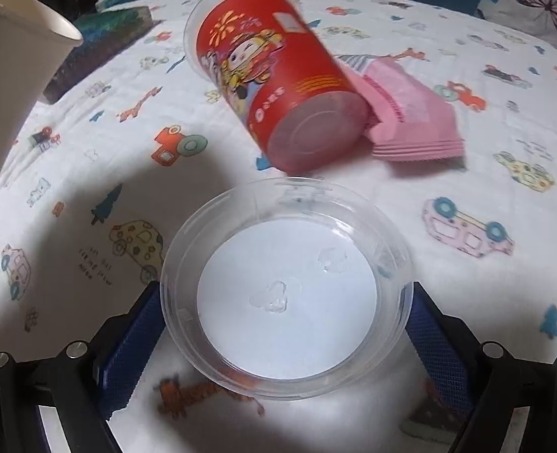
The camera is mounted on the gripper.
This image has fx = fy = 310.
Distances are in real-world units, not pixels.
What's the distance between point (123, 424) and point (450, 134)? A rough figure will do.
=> 215 mm.
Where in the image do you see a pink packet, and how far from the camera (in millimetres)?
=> (408, 112), 140 mm
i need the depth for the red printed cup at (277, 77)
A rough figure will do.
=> 128 mm.
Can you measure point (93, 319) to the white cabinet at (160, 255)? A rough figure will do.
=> Not in view.
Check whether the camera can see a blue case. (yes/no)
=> No.
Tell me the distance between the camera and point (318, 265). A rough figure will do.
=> 129 mm.
